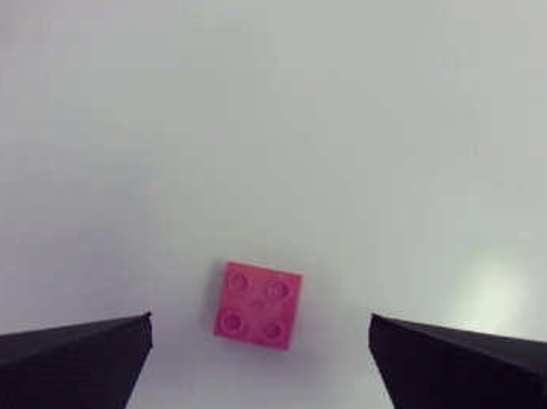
Q: To grasp the pink-red duplo brick @ (257, 304), what opening width is needed, in millimetres?
A: 30 mm
